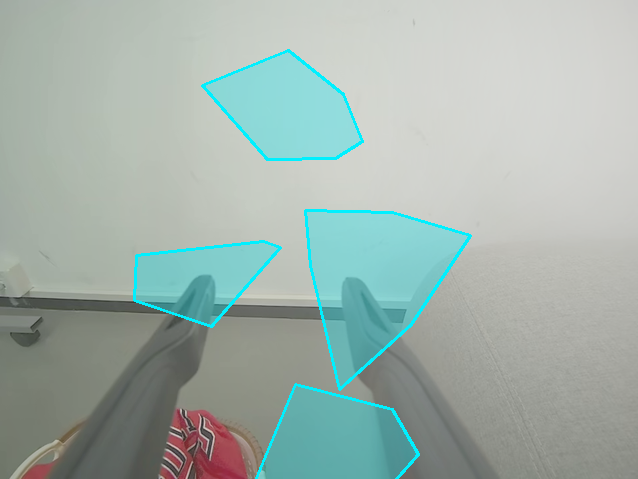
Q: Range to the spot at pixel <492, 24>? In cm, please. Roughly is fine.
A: Maybe 51 centimeters.
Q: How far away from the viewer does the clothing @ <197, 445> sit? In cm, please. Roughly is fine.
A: Approximately 37 centimeters.
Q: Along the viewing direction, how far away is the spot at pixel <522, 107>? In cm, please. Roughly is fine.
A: Approximately 56 centimeters.
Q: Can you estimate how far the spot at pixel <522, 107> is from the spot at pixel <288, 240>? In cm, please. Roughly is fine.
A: approx 47 centimeters
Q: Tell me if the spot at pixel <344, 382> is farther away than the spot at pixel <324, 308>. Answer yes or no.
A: No
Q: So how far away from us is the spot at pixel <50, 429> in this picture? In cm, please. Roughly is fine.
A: I'd estimate 53 centimeters.
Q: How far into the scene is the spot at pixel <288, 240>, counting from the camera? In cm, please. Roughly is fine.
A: Estimated at 70 centimeters.
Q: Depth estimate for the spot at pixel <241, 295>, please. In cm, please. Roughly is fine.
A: 78 centimeters from the camera.
